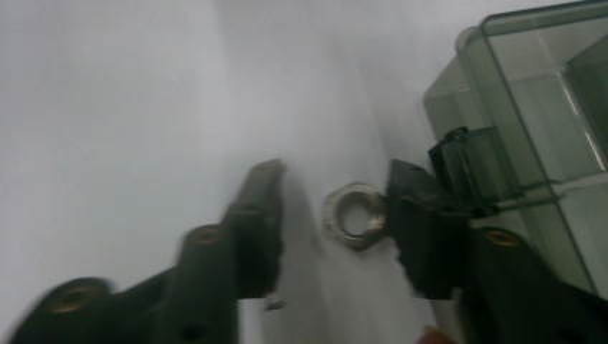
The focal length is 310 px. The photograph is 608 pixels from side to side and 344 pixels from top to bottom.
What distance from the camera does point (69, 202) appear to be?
0.110m

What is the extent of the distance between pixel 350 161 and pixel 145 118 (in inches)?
3.15

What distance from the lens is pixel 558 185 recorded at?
4.57 inches

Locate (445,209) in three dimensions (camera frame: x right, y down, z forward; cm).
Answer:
(3.1, 0.8, 6.8)

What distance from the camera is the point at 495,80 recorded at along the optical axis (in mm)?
82

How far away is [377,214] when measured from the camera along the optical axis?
94mm

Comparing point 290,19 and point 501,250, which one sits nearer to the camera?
point 501,250

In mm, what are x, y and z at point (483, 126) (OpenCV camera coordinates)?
(50, -12, 86)

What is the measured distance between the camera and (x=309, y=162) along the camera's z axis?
0.117 meters

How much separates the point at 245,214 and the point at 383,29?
105 millimetres

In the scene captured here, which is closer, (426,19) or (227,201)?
(227,201)

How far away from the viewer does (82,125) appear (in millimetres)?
118

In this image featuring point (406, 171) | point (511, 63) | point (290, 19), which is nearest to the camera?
point (406, 171)

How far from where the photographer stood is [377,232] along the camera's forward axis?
3.80 inches

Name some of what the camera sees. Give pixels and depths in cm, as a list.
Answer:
- loose metal nut (353,215): 9.8 cm

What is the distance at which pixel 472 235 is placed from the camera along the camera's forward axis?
6.6 centimetres

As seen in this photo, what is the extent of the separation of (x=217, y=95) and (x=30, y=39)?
8.1 centimetres

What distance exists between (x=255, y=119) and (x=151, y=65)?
0.049 metres
